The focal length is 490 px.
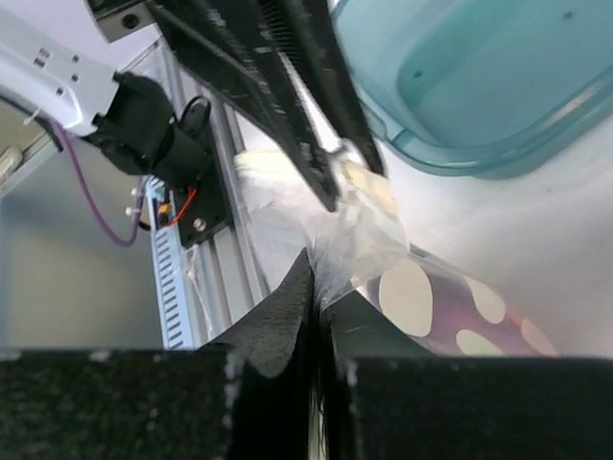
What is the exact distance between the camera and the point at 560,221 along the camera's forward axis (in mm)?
347

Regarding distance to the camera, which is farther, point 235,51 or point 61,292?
point 61,292

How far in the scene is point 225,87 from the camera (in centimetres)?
15.3

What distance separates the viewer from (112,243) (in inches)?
25.32

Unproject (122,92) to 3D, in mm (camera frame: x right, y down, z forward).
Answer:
(-179, -133, 474)

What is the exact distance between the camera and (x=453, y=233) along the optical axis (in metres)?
0.39

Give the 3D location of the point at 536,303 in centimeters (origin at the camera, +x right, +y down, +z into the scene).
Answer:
(16.1, 5.2, 33.6)

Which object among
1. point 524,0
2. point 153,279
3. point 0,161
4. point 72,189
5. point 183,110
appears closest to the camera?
point 524,0

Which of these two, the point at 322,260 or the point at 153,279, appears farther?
the point at 153,279

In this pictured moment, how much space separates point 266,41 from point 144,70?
2.388ft

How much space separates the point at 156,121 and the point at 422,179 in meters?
0.27

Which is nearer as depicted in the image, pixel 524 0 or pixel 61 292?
pixel 524 0

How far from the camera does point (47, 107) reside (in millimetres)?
436

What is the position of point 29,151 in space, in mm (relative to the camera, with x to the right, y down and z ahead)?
(-509, -145, 897)

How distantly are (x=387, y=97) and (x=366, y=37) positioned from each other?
6.4cm

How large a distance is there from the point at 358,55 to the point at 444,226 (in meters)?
0.18

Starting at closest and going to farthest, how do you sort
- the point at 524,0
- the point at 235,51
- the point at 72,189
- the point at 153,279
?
the point at 235,51, the point at 524,0, the point at 153,279, the point at 72,189

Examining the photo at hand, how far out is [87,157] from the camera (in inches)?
30.31

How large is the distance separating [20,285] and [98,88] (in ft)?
1.40

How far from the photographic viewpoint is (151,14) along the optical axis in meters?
0.15

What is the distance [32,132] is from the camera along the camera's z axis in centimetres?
91.0

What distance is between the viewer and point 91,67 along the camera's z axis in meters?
0.45
